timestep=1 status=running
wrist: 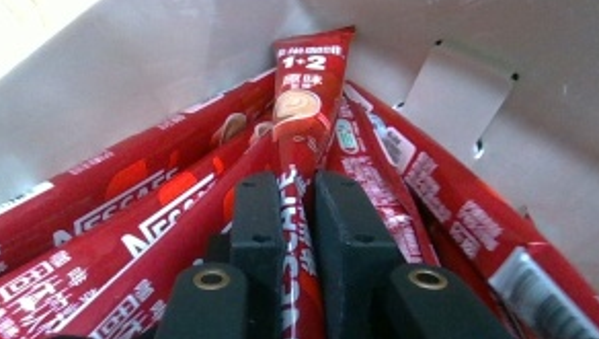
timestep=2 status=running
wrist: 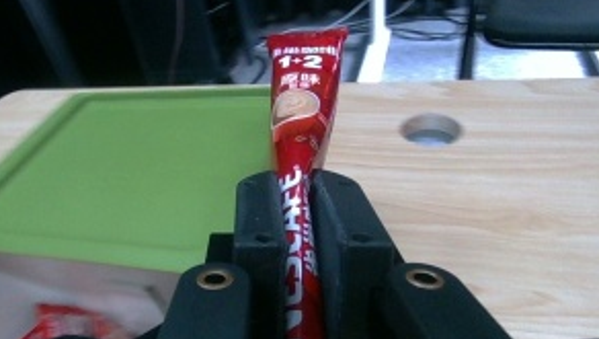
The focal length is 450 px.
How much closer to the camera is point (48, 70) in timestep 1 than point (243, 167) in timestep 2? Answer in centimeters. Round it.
10 centimeters
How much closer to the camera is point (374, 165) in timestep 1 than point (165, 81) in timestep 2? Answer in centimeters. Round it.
139 centimeters
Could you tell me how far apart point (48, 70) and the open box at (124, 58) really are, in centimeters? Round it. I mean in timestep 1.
2 centimeters
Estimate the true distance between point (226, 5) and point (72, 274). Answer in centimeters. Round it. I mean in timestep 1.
8 centimeters
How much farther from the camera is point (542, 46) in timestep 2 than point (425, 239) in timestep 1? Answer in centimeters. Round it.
80 centimeters
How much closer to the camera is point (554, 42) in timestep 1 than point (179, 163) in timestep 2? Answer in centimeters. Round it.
7 centimeters
